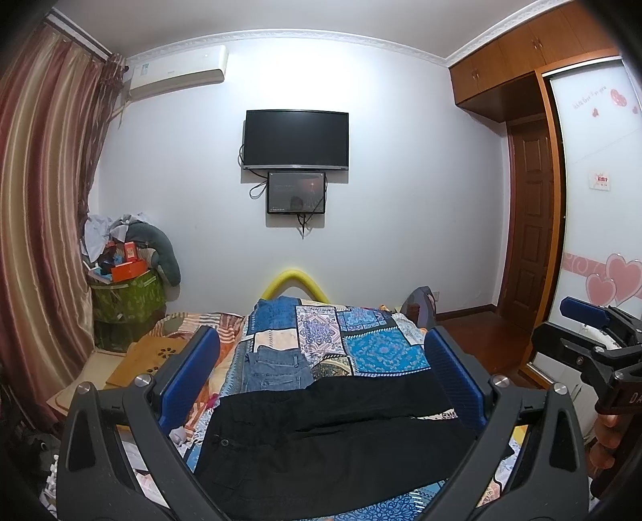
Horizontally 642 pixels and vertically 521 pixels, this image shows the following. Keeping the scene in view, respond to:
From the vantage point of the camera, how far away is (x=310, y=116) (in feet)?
4.875

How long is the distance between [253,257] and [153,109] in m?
1.478

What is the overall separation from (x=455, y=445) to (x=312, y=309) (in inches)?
30.18

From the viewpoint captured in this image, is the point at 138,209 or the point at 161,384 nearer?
the point at 161,384

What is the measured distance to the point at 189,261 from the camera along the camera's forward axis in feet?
5.355

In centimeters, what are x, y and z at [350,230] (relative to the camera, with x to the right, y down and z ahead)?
(20.5, -20.5, 178.0)

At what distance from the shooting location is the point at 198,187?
1.538 m

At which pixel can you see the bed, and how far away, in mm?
[377, 353], 777 mm

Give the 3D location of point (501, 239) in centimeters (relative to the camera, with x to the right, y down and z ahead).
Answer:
(185.0, -19.5, 205.0)

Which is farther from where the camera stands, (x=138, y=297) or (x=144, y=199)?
(x=144, y=199)

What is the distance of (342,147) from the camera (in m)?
1.572

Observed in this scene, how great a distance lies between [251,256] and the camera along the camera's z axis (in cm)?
170.7

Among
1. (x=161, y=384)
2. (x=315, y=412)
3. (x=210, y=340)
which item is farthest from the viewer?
(x=315, y=412)

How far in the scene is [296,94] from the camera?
4.896ft

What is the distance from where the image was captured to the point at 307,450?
34.3 centimetres

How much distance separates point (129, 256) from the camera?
1.203 meters

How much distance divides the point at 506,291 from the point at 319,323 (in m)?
2.152

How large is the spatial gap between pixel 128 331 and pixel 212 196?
3.739 feet
